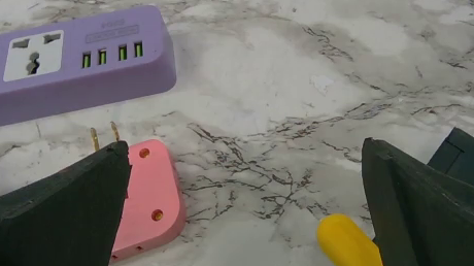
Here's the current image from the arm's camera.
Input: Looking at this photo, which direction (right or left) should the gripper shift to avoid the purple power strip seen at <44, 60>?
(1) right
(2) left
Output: 1
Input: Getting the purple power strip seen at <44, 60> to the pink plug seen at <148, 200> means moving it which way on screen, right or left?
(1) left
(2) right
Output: 2
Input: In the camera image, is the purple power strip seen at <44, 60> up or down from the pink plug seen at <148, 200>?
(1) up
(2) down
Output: 1
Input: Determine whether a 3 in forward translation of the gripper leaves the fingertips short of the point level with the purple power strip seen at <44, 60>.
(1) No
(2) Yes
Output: 2
